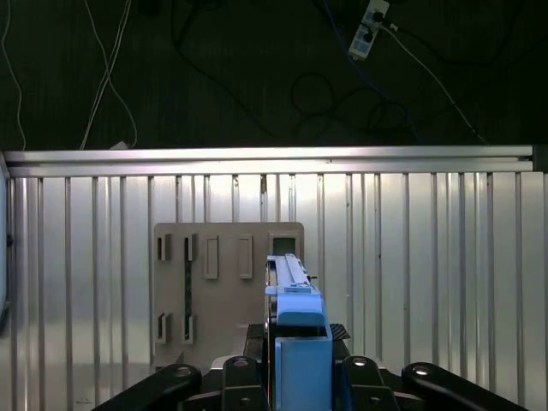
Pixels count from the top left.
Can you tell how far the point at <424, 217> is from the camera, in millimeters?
As far as I can tell, the point at <424, 217> is 475 millimetres from the camera.

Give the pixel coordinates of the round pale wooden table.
I can't spot any round pale wooden table.

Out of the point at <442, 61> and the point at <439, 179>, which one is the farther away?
Of the two, the point at <442, 61> and the point at <439, 179>, the farther is the point at <442, 61>.

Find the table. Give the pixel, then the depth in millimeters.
<428, 274>, 473 millimetres

